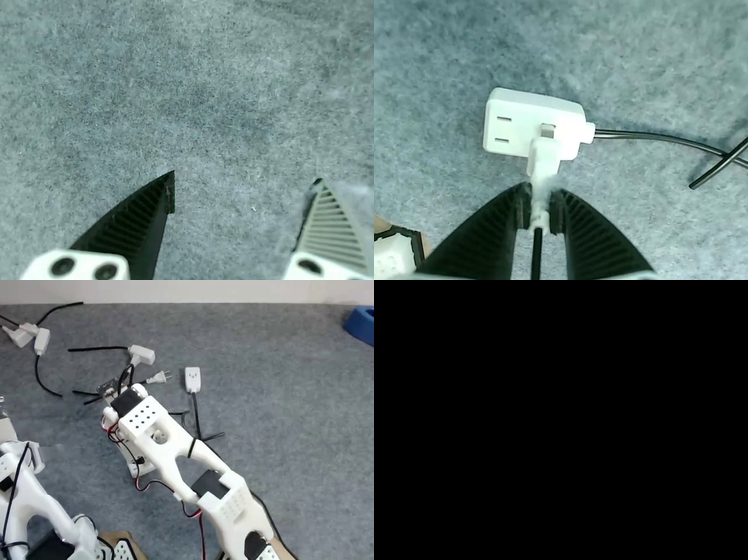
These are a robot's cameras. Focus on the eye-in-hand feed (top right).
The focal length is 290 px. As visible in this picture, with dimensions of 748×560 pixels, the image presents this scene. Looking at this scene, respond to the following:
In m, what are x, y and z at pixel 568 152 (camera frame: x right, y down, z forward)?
(0.004, 0.007, 0.156)

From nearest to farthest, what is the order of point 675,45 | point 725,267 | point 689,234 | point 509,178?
point 675,45, point 509,178, point 689,234, point 725,267

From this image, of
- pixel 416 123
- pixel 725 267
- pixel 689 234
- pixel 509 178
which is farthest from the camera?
pixel 725 267

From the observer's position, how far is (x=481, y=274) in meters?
0.081

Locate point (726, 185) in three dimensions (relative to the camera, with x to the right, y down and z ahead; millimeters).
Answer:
(112, 31, 199)

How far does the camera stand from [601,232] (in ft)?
0.326

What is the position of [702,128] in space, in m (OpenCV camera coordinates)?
(0.089, -0.007, 0.183)

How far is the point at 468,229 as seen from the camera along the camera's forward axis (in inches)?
3.81

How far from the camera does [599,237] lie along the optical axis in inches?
3.82

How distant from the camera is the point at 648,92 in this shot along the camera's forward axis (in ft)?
0.563

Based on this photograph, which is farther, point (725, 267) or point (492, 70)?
point (725, 267)

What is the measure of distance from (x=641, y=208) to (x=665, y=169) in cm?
3.5

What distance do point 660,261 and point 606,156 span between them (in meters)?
0.116

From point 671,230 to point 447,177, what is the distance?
166 millimetres

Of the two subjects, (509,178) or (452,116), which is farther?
(509,178)

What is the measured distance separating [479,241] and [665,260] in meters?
0.194

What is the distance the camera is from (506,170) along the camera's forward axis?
0.646 feet

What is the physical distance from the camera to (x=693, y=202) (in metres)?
0.206

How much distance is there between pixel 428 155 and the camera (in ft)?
0.624

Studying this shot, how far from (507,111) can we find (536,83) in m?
0.032

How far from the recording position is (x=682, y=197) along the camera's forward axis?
0.204 m

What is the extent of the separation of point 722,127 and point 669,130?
0.034 meters
